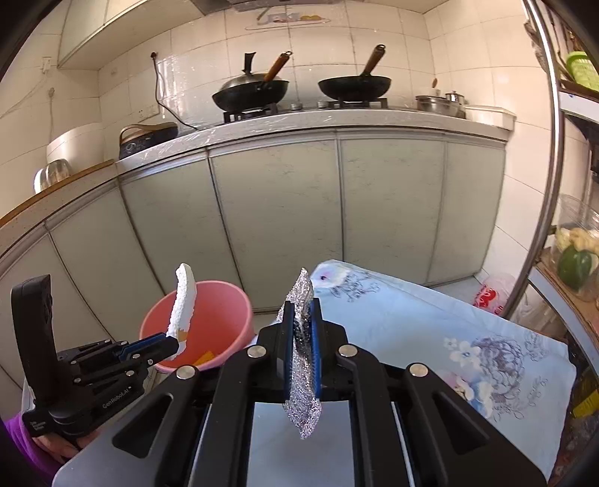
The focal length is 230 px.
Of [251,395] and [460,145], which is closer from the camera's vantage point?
[251,395]

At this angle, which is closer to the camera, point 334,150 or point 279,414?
point 279,414

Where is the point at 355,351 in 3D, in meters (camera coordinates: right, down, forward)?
(0.021, 0.039, 0.079)

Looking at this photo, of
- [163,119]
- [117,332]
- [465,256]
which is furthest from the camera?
[163,119]

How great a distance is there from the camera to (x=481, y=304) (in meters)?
0.689

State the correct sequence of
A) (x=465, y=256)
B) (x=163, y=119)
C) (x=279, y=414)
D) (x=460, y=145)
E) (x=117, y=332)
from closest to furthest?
(x=279, y=414), (x=117, y=332), (x=460, y=145), (x=465, y=256), (x=163, y=119)

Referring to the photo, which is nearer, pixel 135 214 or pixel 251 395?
pixel 251 395

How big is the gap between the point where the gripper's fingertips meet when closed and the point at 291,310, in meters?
0.016

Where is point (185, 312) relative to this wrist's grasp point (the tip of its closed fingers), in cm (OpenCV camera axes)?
(-11.5, 2.8, 7.3)

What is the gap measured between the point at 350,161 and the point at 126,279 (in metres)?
0.869

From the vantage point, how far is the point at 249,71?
74.2 cm

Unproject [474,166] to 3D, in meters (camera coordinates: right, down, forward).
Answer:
(0.685, -0.318, 0.673)

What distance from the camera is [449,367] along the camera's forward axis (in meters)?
0.238

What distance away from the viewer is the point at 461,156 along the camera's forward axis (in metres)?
0.656

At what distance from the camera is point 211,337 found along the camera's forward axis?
49.3cm

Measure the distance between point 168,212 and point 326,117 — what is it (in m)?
0.609

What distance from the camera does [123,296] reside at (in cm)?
62.0

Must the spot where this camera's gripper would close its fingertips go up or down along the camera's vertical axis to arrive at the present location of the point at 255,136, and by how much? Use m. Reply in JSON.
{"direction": "up", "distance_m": 0.362}

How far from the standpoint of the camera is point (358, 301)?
1.243 feet

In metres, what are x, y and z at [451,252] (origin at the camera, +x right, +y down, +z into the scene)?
(0.679, 0.023, 0.874)

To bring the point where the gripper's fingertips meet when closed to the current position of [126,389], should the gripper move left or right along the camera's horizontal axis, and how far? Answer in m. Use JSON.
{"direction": "left", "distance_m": 0.122}

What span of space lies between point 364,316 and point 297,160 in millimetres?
499

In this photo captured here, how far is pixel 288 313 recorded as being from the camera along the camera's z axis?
0.365ft

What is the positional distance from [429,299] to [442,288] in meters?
0.818

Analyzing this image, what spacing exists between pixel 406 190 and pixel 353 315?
556 millimetres

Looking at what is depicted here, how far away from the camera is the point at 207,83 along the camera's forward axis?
939 millimetres

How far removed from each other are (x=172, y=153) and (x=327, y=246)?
0.617 m
